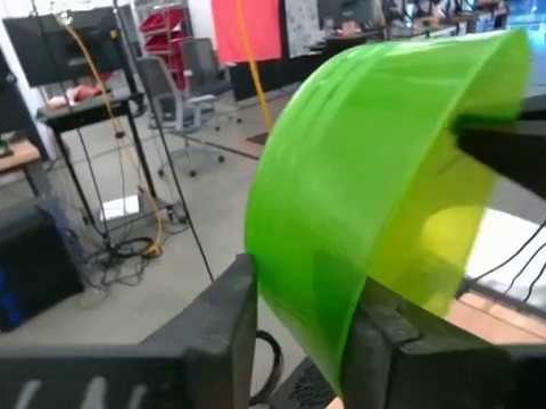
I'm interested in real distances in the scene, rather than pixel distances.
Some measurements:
1. Calculate the distance from the point at (180, 238) to the point at (66, 161).
approximately 0.93 metres
2. From where this photo was taken, how far away is the point at (315, 241)?
approximately 0.08 metres
3. Judging from the image, how far is the point at (168, 241) from the point at (180, 251)?
approximately 0.18 metres
4. In terms of distance to the camera, which is greater: the point at (360, 151) or the point at (180, 251)?
the point at (180, 251)
